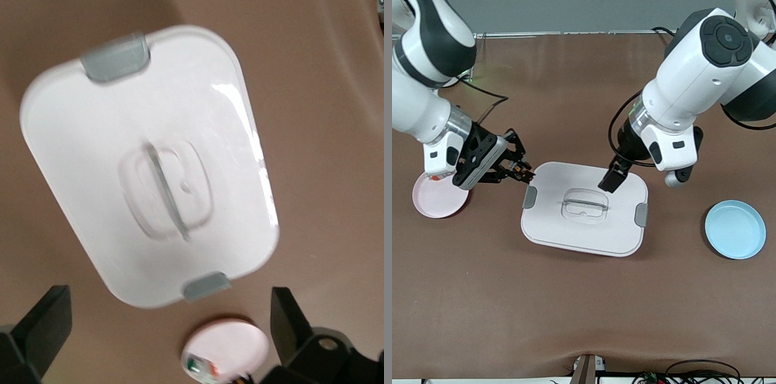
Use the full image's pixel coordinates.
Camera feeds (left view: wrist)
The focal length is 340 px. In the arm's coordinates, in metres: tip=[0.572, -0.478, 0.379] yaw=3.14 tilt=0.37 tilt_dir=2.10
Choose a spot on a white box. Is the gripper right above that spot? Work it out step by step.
White box: pixel (84, 174)
Spot straight below the gripper: (140, 153)
Error right in the picture ≈ -0.062 m
Error up in the picture ≈ -0.017 m
Picture right, in the arm's axes = (cos(yaw), sin(yaw)) = (cos(3.14), sin(3.14)) = (-1.000, 0.002)
Picture up, in the arm's axes = (-sin(yaw), cos(yaw)) = (-0.002, -1.000)
Move = error right × picture right + error up × picture up = -0.062 × (-1.000, 0.002) + (-0.017) × (-0.002, -1.000) = (0.062, 0.017) m
New position = tip + move = (0.572, -0.478) + (0.062, 0.017) = (0.634, -0.461) m
Distance to move = √(0.062² + 0.017²) = 0.064 m
Lined up (within 0.02 m)? 0.064 ≥ 0.02, so no
